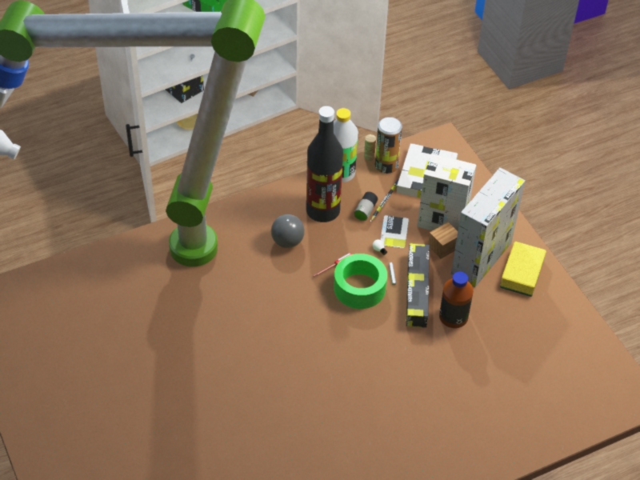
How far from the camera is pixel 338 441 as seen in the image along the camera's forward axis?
94.05 inches

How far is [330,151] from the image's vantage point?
2592mm

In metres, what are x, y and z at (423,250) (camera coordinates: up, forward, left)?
(-0.021, 2.648, -0.220)

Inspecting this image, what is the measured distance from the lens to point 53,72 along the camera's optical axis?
13.281 ft

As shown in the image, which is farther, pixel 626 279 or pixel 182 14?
pixel 626 279

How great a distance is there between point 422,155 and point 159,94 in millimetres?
1189

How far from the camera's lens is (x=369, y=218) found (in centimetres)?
275.5

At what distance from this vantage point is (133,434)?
2.388 m

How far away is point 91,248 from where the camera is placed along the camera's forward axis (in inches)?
105.62

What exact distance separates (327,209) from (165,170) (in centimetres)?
118.0

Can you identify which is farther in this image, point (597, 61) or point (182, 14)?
point (597, 61)

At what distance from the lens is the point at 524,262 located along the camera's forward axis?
2.637 meters

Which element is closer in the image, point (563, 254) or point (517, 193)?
point (517, 193)

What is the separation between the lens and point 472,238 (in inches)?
99.86

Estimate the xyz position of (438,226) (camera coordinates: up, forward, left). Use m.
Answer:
(0.030, 2.717, -0.259)

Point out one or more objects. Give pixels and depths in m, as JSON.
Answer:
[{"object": "ball", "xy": [287, 231], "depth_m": 2.642}, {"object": "box", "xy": [487, 226], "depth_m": 2.487}]

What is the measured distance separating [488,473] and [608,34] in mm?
2291

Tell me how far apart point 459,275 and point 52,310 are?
0.838 m
